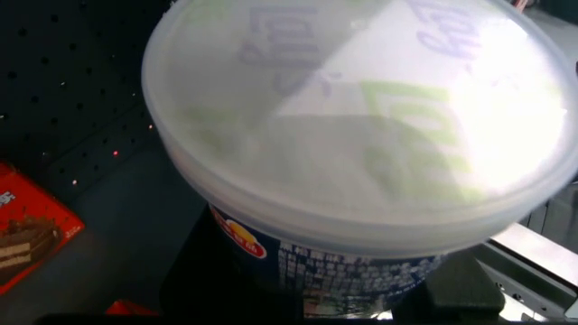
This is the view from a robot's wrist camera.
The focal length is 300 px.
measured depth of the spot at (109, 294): 0.269 meters.
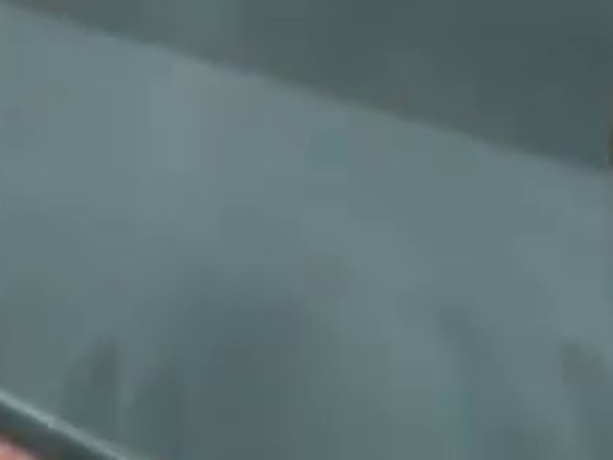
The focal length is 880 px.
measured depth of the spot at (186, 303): 0.221 meters.
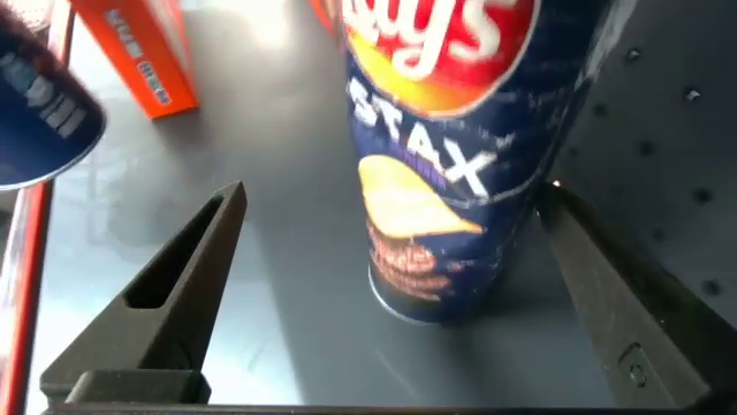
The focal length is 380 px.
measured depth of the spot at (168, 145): 0.295 meters.
